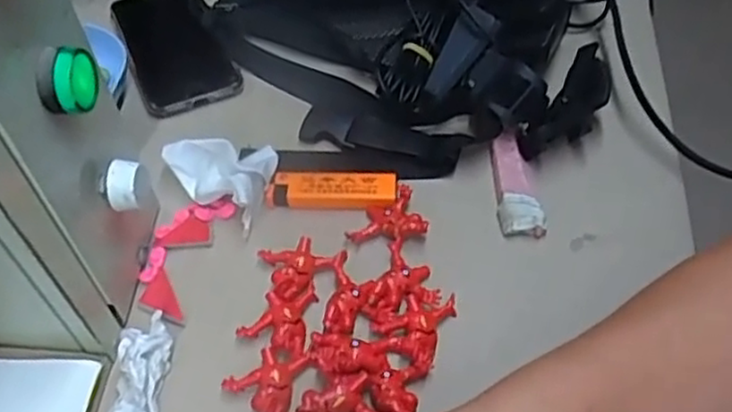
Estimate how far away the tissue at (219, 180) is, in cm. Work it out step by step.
Edges: (161, 157), (278, 157)
True size ≈ 7.2 cm
Size in the image = 278 − 161 = 117 px
Focal length ≈ 710 px
Depth = focal length × true size ÷ size in the image = 710 × 7.2 ÷ 117 = 43.7 cm
